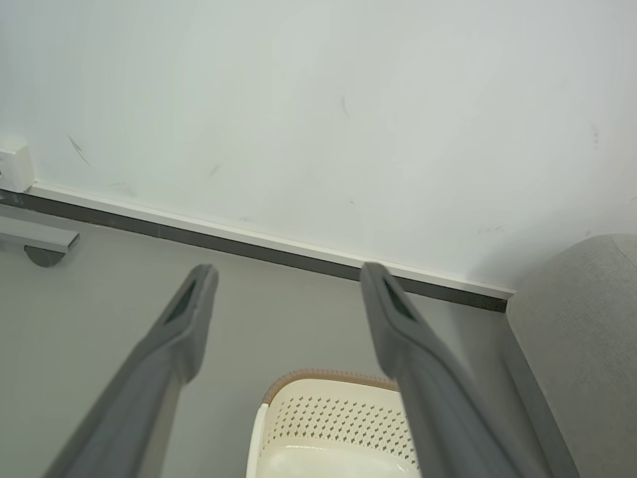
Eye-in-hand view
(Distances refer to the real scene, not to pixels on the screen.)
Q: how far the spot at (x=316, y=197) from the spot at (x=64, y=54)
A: 0.499 metres or so.
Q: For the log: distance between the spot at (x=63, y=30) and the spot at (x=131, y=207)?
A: It's about 0.329 metres.
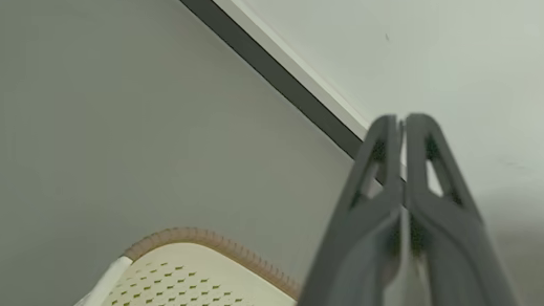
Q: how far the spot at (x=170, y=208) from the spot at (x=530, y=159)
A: 0.512 metres or so.
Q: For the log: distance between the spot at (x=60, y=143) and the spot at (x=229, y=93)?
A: It's about 0.234 metres.
